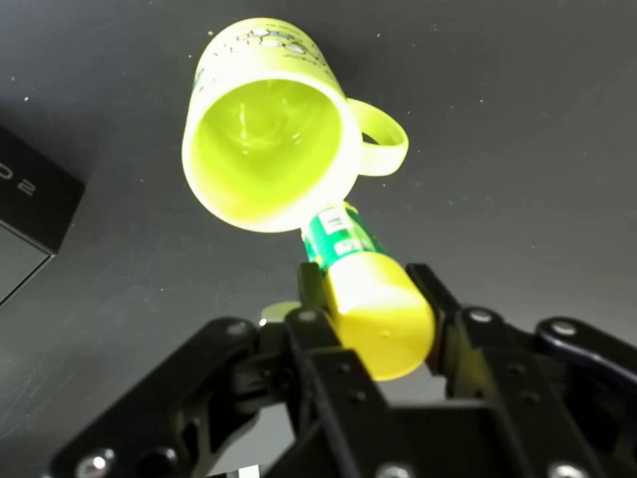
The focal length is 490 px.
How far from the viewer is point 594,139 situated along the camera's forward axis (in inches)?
14.64

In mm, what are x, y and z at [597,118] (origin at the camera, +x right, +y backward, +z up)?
(196, -361, 85)

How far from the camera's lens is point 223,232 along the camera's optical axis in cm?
37.2

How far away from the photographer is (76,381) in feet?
1.48

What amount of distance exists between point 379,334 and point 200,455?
0.210 feet

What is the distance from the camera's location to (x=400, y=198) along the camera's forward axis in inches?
14.86

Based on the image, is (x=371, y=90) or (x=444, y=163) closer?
(x=371, y=90)

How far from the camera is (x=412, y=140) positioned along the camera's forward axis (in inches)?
13.71

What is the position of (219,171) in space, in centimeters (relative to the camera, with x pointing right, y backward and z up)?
(-5.4, -26.4, 3.7)

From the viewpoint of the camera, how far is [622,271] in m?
0.46

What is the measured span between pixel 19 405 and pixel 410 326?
476mm

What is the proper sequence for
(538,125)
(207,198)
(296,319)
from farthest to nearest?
(538,125)
(207,198)
(296,319)

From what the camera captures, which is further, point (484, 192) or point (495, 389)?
point (484, 192)

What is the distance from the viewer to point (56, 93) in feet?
0.95

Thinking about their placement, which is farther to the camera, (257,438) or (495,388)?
(257,438)

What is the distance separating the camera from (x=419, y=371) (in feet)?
1.70

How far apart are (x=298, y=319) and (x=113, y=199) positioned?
26.1cm

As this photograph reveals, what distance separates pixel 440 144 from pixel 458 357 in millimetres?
253

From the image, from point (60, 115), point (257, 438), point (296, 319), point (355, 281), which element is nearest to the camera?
point (296, 319)

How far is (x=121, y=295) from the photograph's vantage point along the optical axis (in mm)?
395

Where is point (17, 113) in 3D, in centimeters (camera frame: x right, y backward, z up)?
(-18.9, -29.3, 7.9)

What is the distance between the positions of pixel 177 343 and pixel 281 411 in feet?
0.52

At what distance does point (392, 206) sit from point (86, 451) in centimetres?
32.2
